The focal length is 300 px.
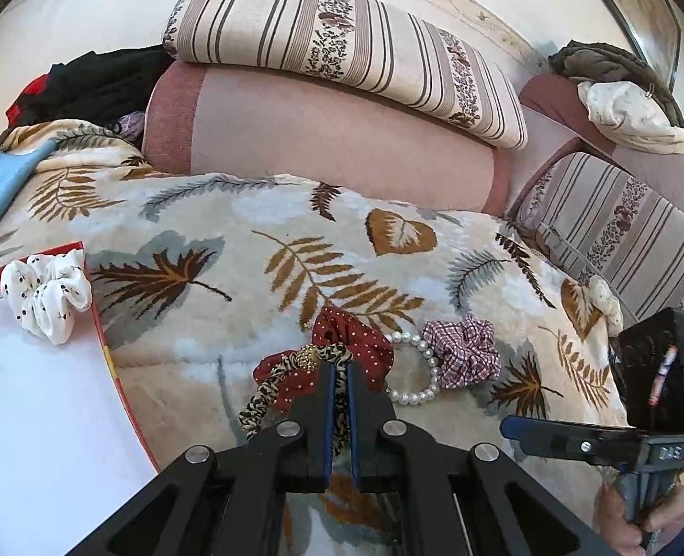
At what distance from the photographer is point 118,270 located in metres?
0.207

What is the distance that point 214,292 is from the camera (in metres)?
0.226

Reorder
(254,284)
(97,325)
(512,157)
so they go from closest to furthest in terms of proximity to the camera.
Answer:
(97,325) < (254,284) < (512,157)

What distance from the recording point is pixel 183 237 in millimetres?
266

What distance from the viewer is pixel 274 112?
413 millimetres

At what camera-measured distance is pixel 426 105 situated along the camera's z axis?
1.434 feet

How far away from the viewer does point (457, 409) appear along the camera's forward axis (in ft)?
0.711

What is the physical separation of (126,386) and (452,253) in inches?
16.91

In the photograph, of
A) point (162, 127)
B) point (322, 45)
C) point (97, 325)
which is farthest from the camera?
point (162, 127)

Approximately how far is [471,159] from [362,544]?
2.184ft

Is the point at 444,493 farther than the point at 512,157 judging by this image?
No

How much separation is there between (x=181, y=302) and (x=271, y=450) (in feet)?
0.589

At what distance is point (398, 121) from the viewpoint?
481 millimetres

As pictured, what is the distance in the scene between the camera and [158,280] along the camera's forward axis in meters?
0.215

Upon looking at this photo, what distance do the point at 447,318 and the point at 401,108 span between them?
393 mm

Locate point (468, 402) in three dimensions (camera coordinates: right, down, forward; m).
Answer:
(0.112, 0.108, 0.225)

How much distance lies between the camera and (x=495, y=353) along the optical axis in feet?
0.799

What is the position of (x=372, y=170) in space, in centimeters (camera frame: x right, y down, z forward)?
(5.6, -19.7, 51.1)

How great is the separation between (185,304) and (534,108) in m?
1.028

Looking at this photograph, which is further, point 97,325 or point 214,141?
point 214,141

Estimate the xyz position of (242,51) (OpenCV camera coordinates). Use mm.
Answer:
(-144, -336, 319)

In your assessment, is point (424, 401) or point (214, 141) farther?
point (214, 141)

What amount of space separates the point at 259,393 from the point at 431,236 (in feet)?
1.245
